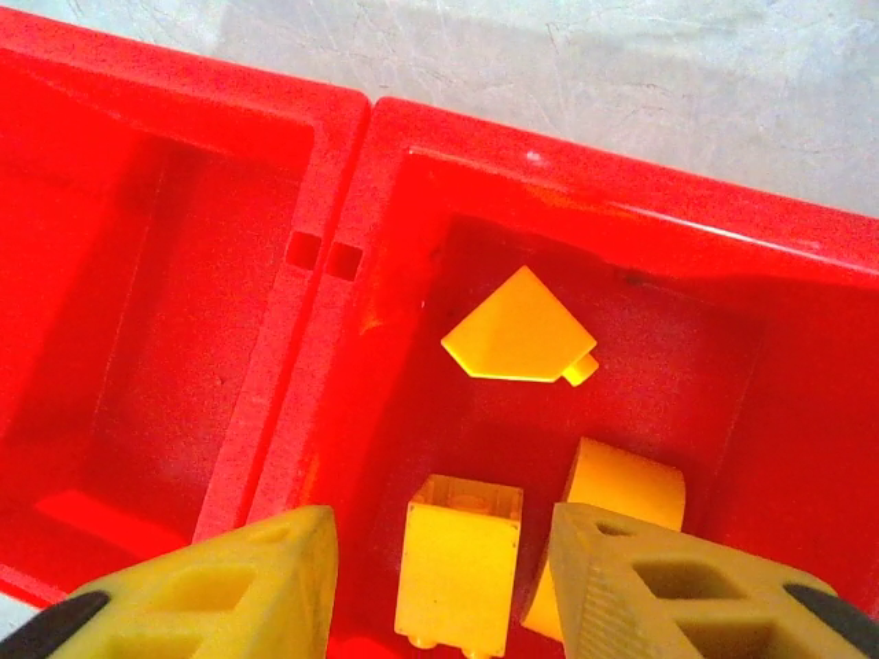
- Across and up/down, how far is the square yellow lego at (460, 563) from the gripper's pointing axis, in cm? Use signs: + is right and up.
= [0.6, -5.0]
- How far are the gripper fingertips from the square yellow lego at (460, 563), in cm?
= 6.3
